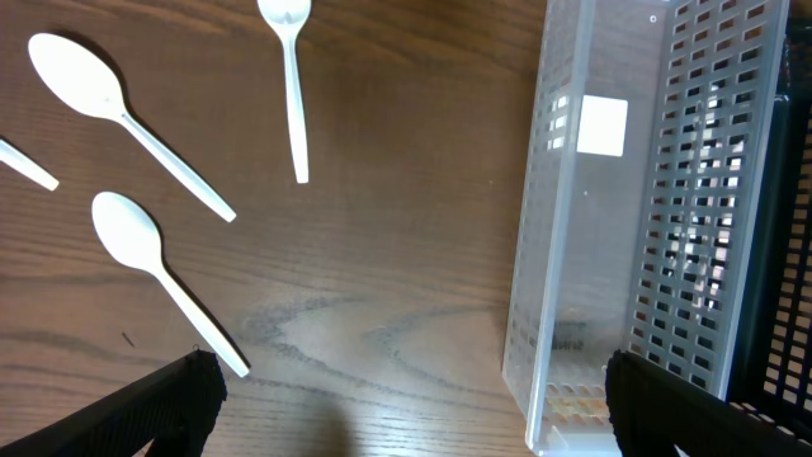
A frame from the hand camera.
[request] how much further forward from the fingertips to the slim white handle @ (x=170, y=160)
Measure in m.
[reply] 0.217
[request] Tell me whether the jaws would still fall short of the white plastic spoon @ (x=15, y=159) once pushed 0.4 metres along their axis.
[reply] nope
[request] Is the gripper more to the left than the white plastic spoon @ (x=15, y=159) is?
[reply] nope
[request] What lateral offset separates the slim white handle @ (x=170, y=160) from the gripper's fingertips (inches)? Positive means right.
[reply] -6.8
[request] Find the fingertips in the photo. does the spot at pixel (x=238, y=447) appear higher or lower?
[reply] lower
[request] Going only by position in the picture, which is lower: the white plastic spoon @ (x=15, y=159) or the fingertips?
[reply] the fingertips
